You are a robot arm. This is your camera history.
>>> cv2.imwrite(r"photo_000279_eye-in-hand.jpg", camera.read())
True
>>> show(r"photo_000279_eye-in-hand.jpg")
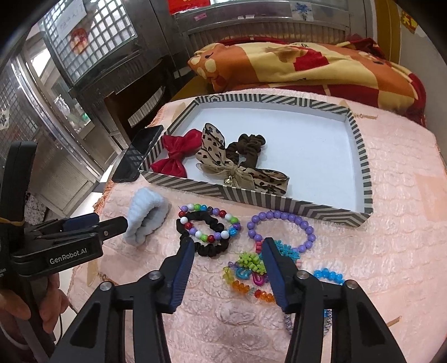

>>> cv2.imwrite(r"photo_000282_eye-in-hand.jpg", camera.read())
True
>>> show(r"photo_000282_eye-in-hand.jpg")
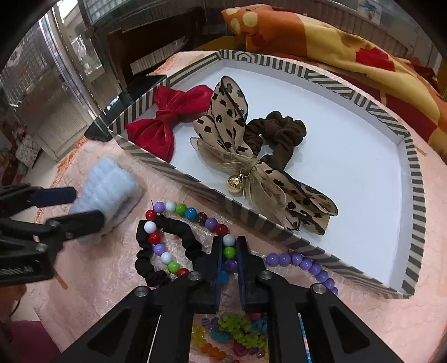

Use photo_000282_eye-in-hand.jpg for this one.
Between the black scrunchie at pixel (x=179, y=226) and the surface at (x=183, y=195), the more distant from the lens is the surface at (x=183, y=195).
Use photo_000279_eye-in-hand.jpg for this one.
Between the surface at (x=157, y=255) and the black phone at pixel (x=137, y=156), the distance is 21.5 centimetres.
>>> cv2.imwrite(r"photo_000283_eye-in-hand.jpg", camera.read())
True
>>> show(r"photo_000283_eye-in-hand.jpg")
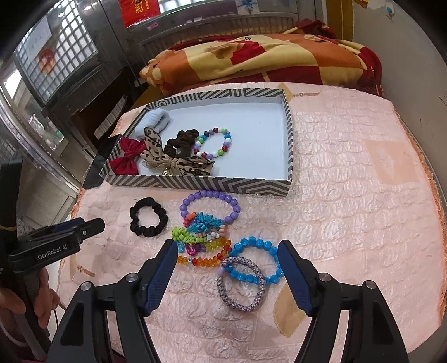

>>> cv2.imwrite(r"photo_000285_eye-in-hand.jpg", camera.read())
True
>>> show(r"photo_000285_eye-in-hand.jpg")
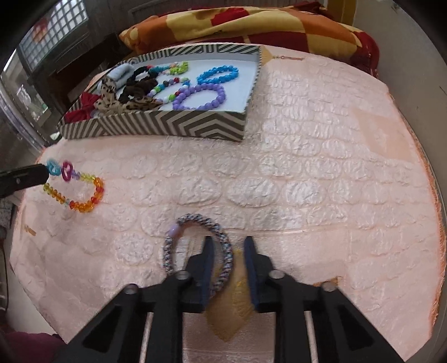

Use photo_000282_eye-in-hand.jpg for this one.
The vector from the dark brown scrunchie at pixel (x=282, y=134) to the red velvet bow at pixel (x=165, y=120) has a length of 11.3 centimetres.
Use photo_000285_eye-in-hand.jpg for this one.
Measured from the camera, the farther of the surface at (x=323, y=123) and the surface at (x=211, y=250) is the surface at (x=323, y=123).
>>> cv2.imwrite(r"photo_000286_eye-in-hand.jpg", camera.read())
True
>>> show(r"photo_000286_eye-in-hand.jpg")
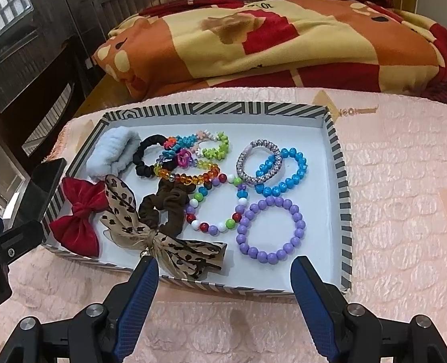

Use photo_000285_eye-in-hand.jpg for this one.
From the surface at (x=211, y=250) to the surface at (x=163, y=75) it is 30.4 centimetres.
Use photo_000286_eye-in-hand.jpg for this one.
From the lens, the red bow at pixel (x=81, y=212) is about 24.7 centimetres away.
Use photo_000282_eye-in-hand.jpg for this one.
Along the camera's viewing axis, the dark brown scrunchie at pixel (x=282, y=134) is 13.2 centimetres out.
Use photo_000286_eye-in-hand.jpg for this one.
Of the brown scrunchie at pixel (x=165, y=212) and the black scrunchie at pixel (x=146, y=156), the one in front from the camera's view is the brown scrunchie.
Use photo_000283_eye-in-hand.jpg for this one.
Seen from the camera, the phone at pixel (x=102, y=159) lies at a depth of 33.2 centimetres.
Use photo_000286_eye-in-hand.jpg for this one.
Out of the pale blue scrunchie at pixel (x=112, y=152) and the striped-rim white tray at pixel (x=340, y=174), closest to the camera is the striped-rim white tray.
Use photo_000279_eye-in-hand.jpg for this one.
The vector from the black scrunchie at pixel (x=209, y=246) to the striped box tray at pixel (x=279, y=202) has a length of 9.1 centimetres.
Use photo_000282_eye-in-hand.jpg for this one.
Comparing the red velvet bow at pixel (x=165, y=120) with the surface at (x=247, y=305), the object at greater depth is the red velvet bow at pixel (x=165, y=120).
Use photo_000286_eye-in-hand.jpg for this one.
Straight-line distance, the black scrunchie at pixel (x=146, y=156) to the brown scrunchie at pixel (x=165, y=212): 10.3 centimetres.
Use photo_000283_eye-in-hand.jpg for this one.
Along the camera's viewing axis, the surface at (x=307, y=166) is 22.6 centimetres out.
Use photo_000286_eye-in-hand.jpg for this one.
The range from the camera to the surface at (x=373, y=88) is 32.2 centimetres.
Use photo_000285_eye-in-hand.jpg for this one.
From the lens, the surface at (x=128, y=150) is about 16.7 centimetres away.
